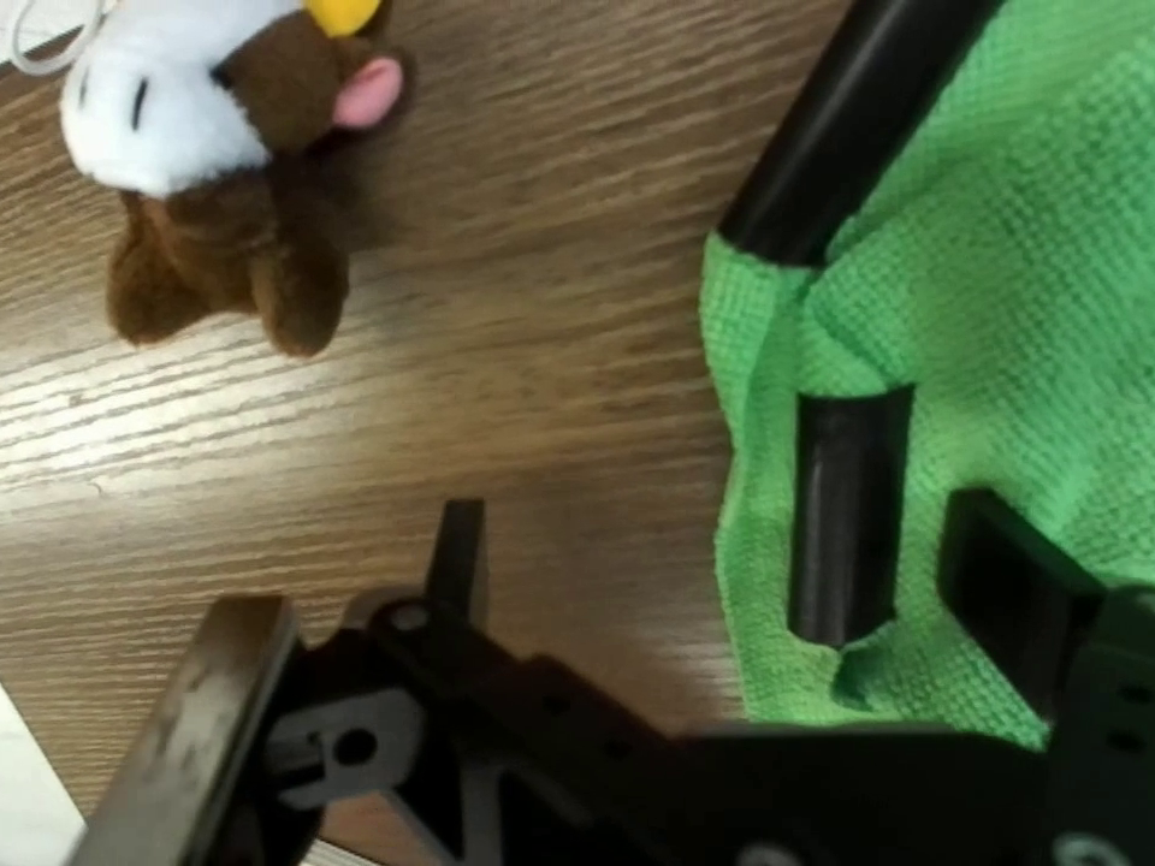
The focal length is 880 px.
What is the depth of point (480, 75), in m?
0.153
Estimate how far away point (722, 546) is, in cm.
17.1
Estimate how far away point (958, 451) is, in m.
0.153
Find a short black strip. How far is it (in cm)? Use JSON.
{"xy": [848, 516], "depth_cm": 15.4}
